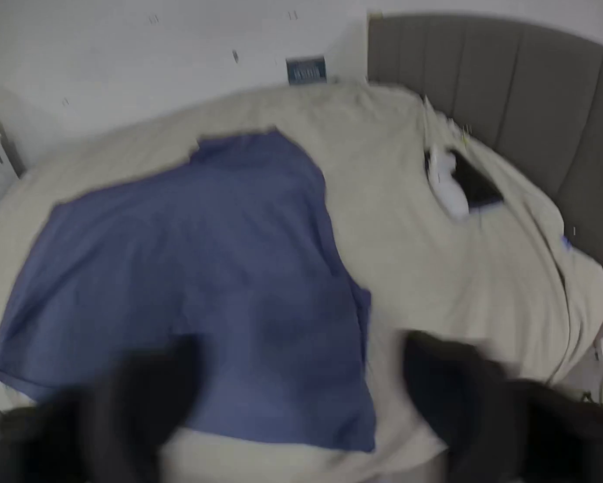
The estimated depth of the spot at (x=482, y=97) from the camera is 0.349 meters.
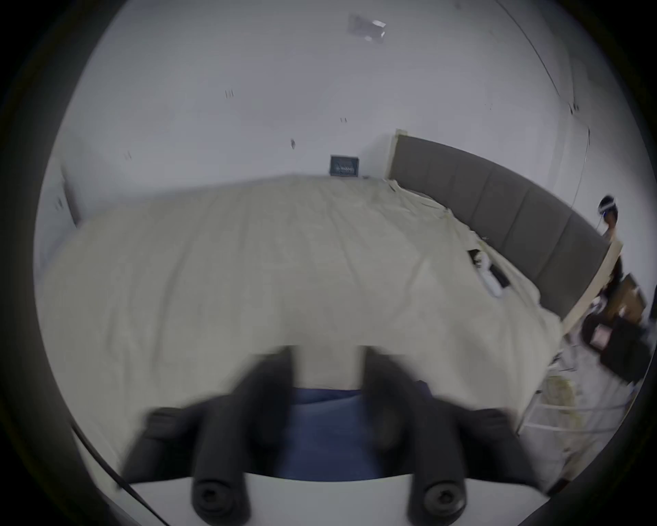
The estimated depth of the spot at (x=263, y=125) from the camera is 0.789 meters.
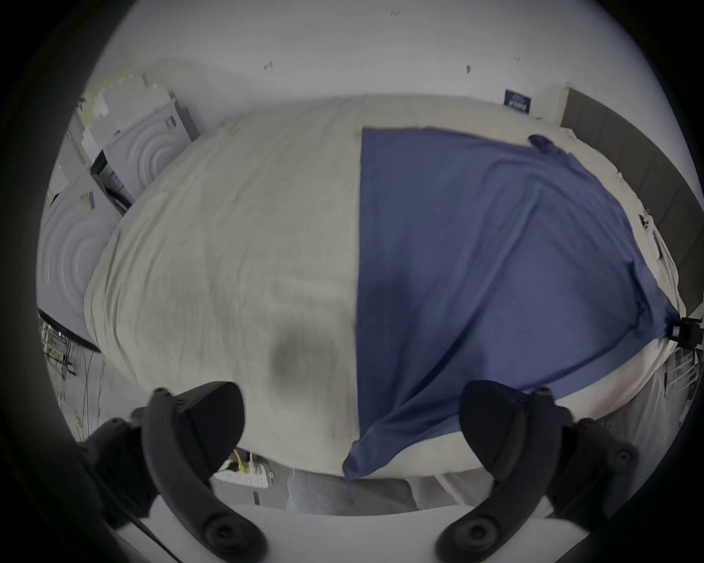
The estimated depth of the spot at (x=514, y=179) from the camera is 0.247 meters.
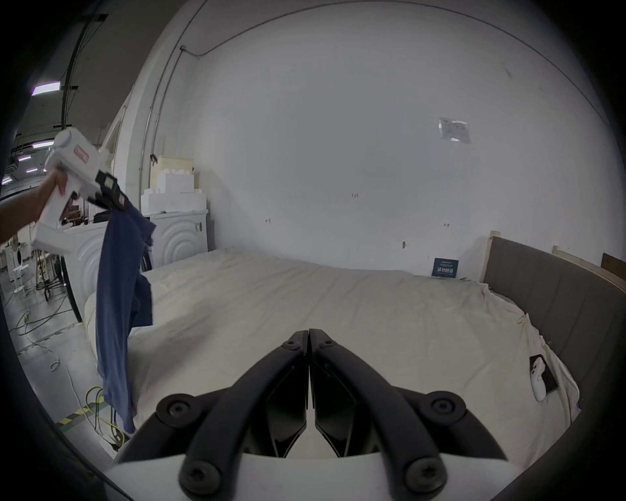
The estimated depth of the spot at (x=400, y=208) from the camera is 1.056 meters.
